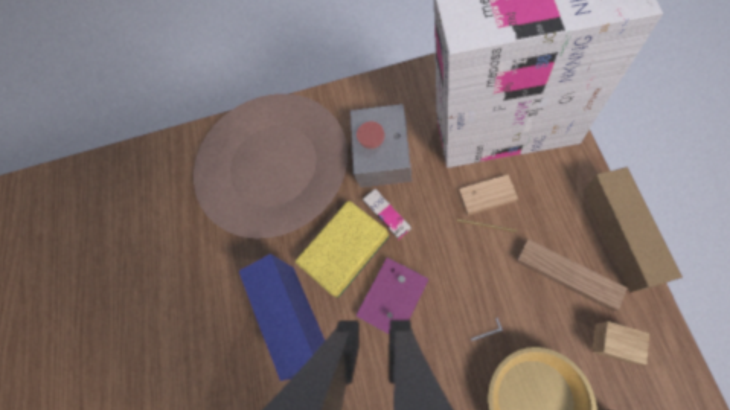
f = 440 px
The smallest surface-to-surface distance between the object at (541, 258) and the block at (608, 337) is 0.02 metres.
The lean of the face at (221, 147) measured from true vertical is 76 degrees.
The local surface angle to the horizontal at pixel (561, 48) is 90 degrees.
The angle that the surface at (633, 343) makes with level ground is 0 degrees.
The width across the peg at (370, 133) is 0.03 metres.
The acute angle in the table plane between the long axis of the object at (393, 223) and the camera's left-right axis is 50 degrees.
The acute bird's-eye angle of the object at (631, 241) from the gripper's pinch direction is 77 degrees.
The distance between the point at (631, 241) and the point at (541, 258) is 0.09 metres.
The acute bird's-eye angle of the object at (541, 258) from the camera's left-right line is 31 degrees.
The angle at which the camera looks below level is 69 degrees.
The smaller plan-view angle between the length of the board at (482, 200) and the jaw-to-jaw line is 14 degrees.
